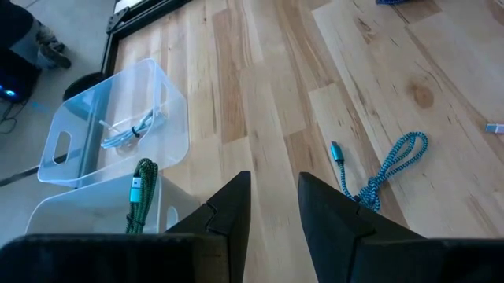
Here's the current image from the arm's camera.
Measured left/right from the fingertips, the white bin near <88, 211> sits 9.0 inches left.
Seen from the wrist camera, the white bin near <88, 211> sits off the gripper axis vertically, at 5.6 inches down.
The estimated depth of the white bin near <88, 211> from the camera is 13.2 inches.
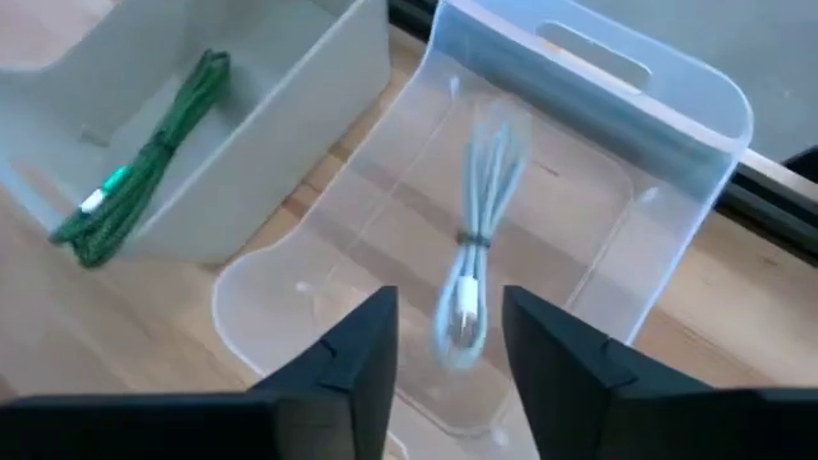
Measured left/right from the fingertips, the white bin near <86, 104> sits 8.3 inches left.
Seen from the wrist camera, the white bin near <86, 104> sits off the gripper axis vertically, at 1.6 inches up.
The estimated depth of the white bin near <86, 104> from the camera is 9.6 inches.
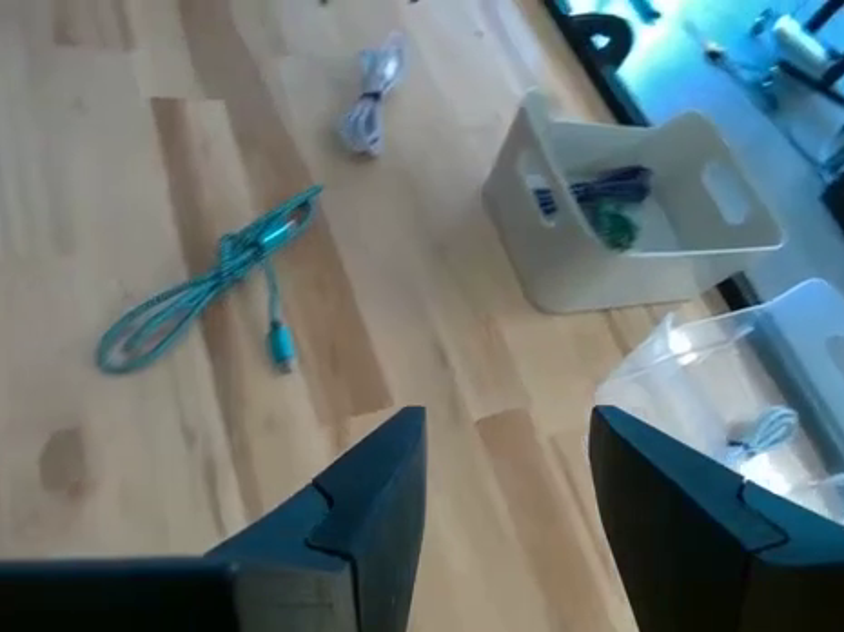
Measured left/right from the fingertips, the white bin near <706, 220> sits 7.4 inches right.
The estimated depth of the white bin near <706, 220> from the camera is 18.9 inches.
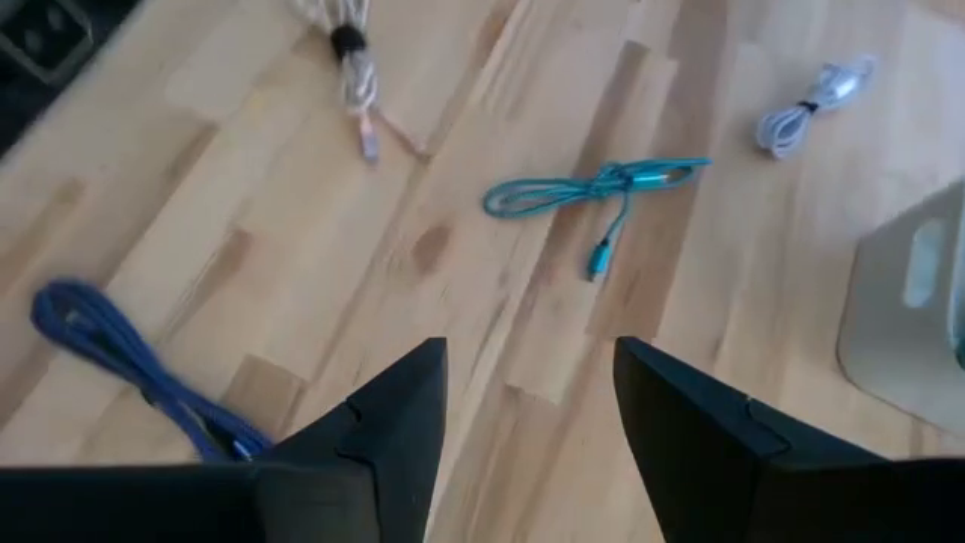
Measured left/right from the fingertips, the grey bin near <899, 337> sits 8.7 inches right.
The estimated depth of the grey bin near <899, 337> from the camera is 10.9 inches.
